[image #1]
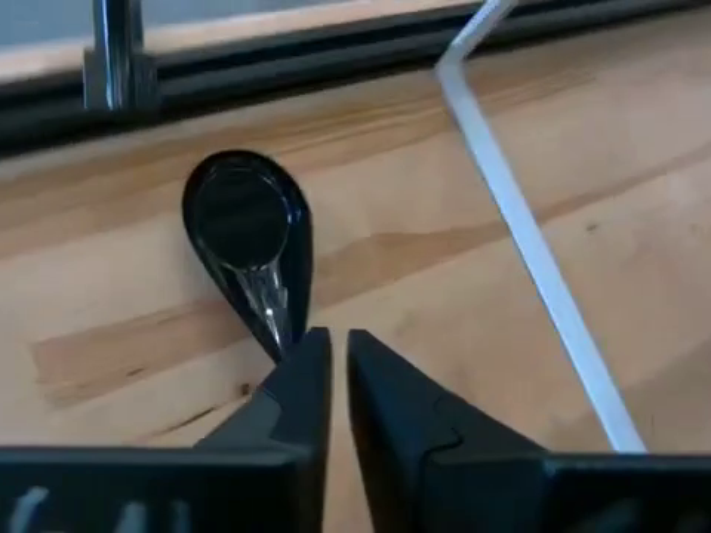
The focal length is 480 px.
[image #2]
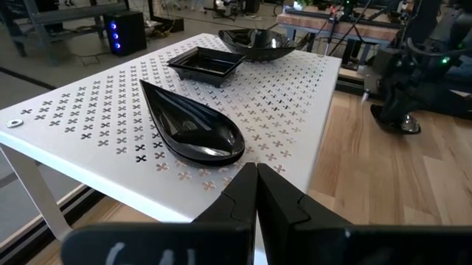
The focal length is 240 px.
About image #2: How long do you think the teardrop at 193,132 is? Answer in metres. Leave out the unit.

0.066

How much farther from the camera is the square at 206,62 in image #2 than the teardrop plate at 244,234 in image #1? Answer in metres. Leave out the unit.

0.070

